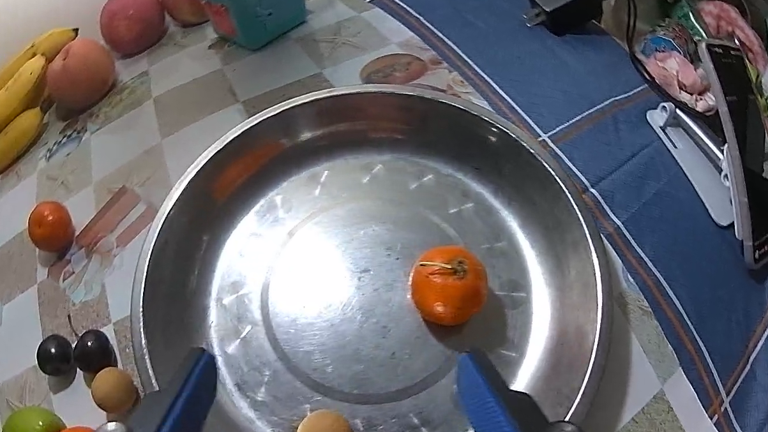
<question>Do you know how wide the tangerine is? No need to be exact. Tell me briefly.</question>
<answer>The tangerine is roughly 4 centimetres across.</answer>
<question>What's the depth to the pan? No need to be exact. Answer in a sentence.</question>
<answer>In this image, the depth of the pan is roughly 20 centimetres.</answer>
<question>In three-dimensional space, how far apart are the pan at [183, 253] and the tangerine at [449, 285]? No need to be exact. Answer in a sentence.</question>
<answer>The estimated distance from the tangerine to the pan is 14 centimetres.</answer>
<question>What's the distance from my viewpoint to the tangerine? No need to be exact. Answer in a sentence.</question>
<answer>Judging by eye, the tangerine is 16 centimetres from the camera.</answer>
